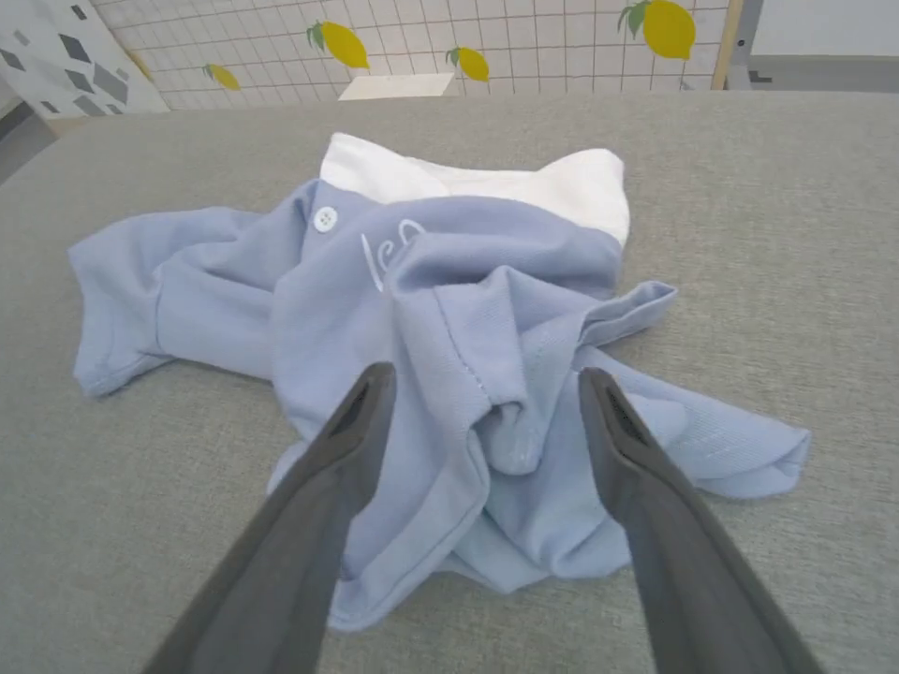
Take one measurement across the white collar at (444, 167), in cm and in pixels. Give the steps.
Actual size ~ 17.3 cm
Edge pixels: (329, 147), (626, 200)
Size in pixels = sqrt((626 - 329)**2 + (200 - 147)**2) = 302 px
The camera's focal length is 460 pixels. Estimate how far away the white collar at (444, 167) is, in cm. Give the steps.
Depth = focal length * actual size / size in pixels = 460 * 17.3 / 302 = 26.4 cm
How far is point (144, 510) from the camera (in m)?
0.224
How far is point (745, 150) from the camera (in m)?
0.291
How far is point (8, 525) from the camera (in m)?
0.239
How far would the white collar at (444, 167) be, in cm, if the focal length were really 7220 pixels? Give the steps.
Depth = focal length * actual size / size in pixels = 7220 * 17.3 / 302 = 413.6 cm
